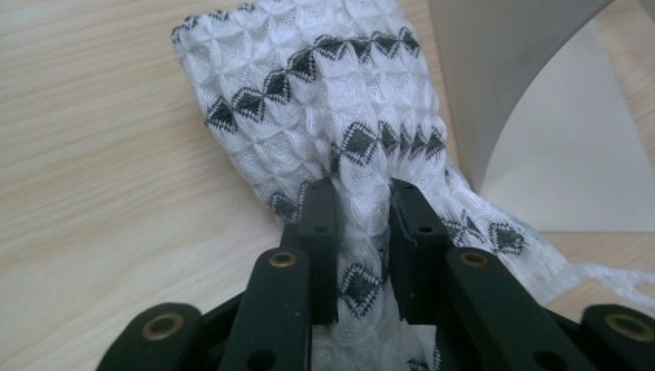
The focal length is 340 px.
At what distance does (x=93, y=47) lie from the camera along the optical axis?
0.148 metres

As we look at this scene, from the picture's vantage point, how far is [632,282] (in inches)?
4.84

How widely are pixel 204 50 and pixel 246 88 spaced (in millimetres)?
18

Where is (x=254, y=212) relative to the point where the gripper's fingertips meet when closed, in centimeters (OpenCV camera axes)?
(-3.5, 0.2, 0.3)

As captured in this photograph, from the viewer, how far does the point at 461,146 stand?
144 mm

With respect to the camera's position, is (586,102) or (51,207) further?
(586,102)

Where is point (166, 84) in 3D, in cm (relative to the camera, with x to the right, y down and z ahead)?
(-7.0, -4.4, 14.3)

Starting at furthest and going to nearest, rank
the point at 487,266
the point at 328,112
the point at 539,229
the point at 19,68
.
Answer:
the point at 19,68 → the point at 539,229 → the point at 328,112 → the point at 487,266

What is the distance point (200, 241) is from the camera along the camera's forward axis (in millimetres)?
119

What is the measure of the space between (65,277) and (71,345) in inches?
0.87

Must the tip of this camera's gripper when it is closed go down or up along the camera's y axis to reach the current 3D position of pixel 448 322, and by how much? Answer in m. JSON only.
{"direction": "down", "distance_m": 0.022}

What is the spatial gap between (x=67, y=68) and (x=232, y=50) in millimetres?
95

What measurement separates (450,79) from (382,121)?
7.6cm

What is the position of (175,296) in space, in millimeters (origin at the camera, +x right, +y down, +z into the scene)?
(-51, 37, 112)

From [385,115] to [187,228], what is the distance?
3.14 inches

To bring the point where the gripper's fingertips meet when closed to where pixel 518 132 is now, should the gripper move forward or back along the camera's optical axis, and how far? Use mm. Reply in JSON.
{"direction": "forward", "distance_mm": 34}

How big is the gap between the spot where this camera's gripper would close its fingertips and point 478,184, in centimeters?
5.2

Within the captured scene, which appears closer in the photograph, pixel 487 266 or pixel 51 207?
pixel 487 266

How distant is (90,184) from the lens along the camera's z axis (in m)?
0.124

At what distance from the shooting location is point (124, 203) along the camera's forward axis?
0.402 ft

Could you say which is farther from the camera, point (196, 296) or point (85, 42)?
point (85, 42)

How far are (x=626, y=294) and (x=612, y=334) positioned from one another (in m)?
0.084

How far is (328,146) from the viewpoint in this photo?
3.77 inches

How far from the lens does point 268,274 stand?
6.7 cm

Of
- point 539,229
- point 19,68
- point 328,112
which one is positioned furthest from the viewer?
point 19,68

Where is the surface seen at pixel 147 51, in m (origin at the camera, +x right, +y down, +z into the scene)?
(-0.081, -0.060, 0.149)

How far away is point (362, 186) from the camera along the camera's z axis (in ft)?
0.300
